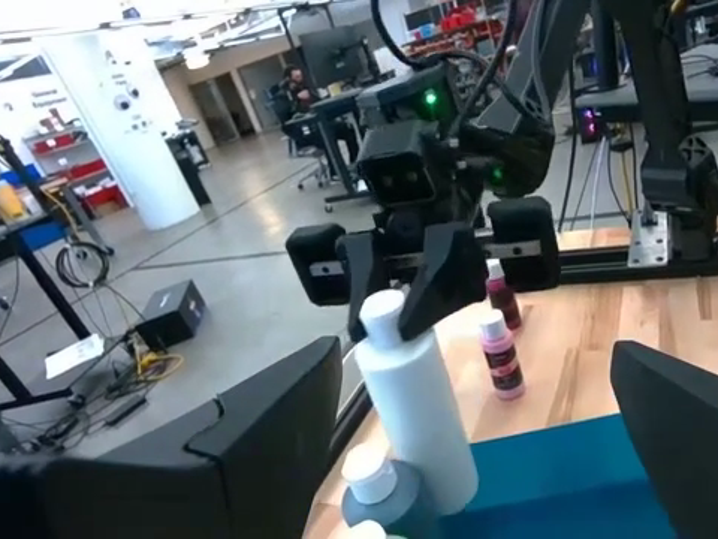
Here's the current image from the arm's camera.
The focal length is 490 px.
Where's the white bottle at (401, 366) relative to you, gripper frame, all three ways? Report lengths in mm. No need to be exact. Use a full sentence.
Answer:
My fingers reach the white bottle at (401, 366) once I move 29 millimetres left, 87 millimetres down and 142 millimetres forward.
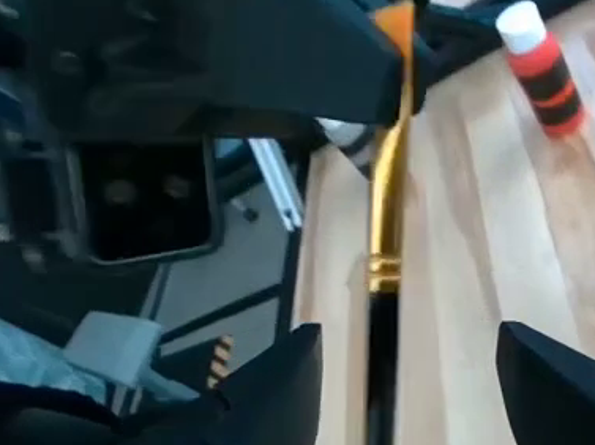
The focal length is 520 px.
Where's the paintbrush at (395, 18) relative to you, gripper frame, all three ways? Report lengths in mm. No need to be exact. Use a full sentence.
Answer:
My fingers reach the paintbrush at (395, 18) once I move 7 millimetres left, 63 millimetres up and 5 millimetres back.
